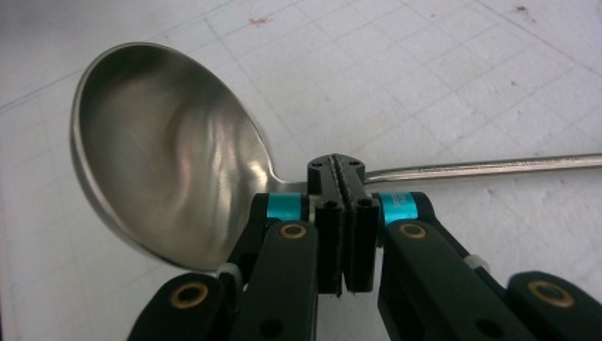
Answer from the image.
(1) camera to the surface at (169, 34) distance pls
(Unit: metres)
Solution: From the lens, the surface at (169, 34) is about 0.173 metres away.
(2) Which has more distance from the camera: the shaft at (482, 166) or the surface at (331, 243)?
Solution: Out of the surface at (331, 243) and the shaft at (482, 166), the one further from the camera is the shaft at (482, 166).
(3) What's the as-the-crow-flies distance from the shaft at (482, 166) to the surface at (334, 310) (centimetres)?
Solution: Measured in 3D, the distance from the shaft at (482, 166) to the surface at (334, 310) is 7.7 centimetres.
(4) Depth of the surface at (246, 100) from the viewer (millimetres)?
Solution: The surface at (246, 100) appears at a camera distance of 145 millimetres.
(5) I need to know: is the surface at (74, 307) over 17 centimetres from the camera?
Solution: No.
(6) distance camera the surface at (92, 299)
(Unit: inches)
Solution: The camera sees the surface at (92, 299) at a depth of 4.2 inches.
